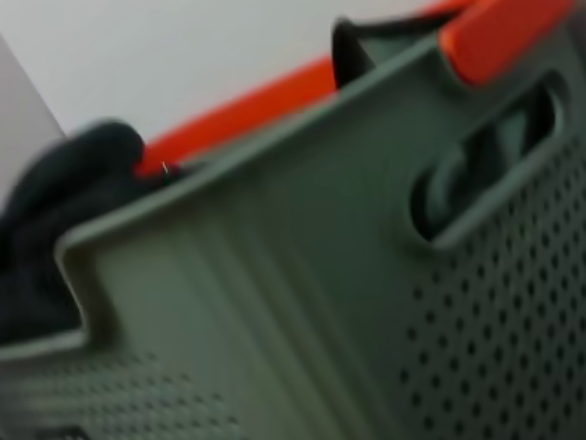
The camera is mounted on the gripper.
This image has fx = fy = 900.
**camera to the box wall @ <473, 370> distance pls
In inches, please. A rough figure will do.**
Depth: 13in.

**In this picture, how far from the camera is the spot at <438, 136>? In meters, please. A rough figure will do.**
The depth is 0.32m.

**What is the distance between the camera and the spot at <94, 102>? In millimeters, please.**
Maybe 694mm.

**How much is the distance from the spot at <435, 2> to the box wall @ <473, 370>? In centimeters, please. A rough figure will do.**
It comes to 21cm.

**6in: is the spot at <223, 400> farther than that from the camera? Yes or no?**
Yes.

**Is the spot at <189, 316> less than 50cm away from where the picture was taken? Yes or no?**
Yes.

